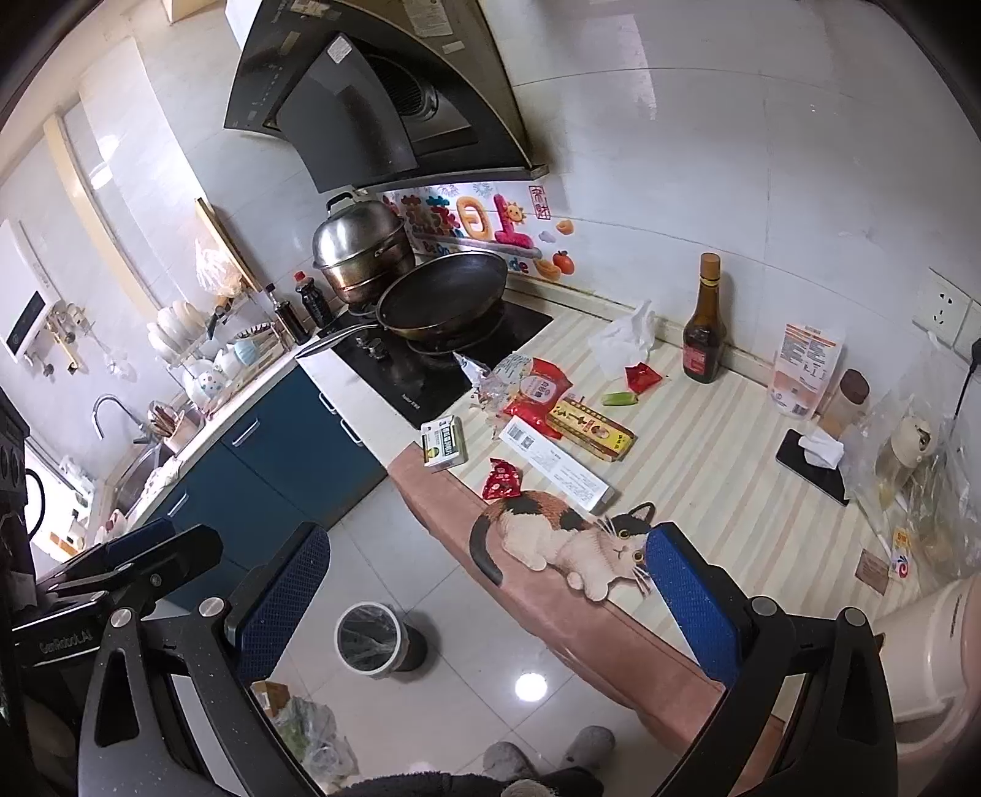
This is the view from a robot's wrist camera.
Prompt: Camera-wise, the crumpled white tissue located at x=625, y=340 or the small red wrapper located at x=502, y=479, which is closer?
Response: the small red wrapper

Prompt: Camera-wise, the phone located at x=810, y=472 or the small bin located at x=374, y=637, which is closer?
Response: the phone

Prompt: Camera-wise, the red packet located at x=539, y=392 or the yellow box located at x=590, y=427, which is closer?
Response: the yellow box

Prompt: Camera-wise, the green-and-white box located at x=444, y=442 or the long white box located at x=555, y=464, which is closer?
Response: the long white box

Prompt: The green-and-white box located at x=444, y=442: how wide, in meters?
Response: roughly 0.081 meters

